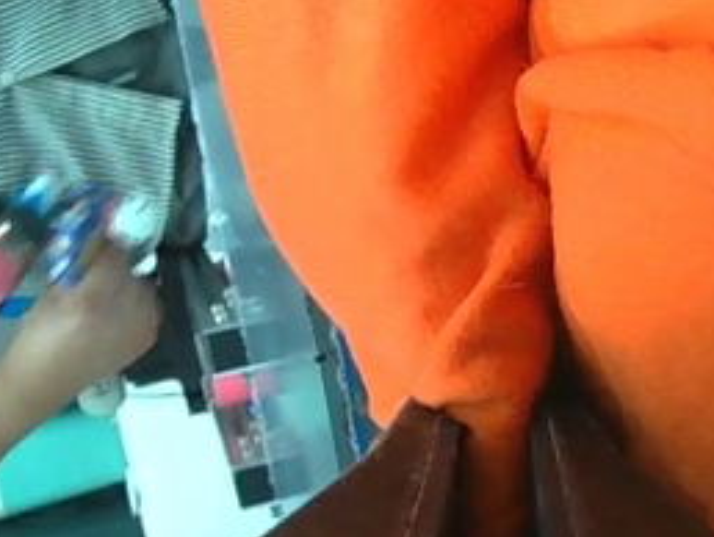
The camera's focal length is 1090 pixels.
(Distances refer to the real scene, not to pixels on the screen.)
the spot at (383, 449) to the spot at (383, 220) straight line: 2.6 cm
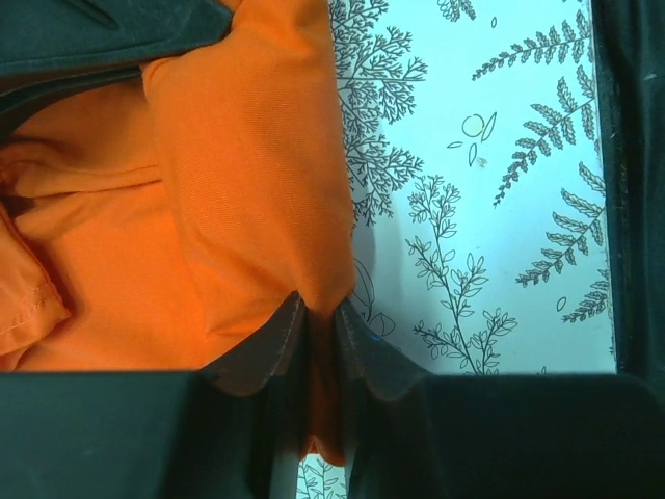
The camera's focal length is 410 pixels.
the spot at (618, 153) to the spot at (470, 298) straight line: 6.7 cm
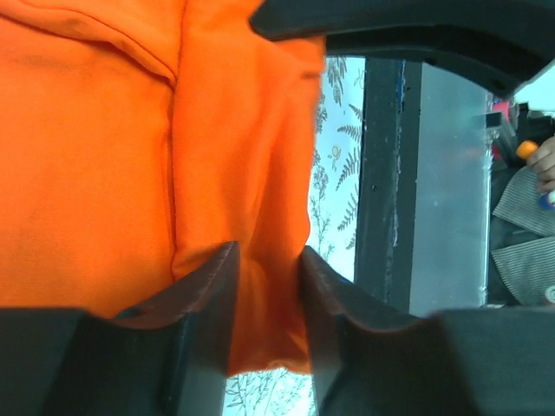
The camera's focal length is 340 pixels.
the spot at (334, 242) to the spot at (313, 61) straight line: 13.6 cm
